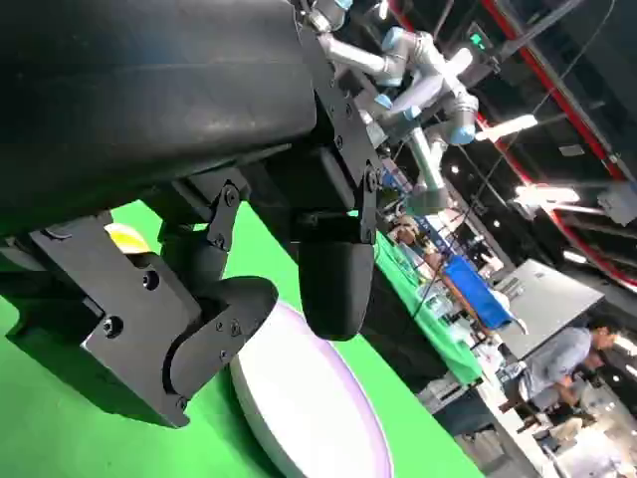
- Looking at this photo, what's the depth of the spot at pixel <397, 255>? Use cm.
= 131.3
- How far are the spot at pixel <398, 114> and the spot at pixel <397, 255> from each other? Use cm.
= 67.7
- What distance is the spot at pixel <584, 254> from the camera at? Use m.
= 5.626
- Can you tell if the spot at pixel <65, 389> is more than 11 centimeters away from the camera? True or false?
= True
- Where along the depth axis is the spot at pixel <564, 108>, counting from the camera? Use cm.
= 429.8
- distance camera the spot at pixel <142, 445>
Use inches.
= 7.3
